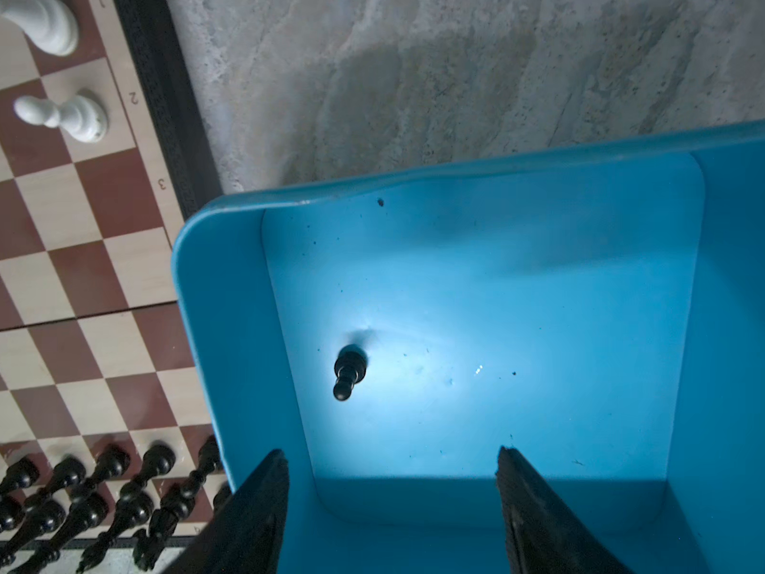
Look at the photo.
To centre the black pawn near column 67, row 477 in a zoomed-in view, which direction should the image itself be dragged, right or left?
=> right
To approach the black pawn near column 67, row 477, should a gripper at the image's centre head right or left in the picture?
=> left
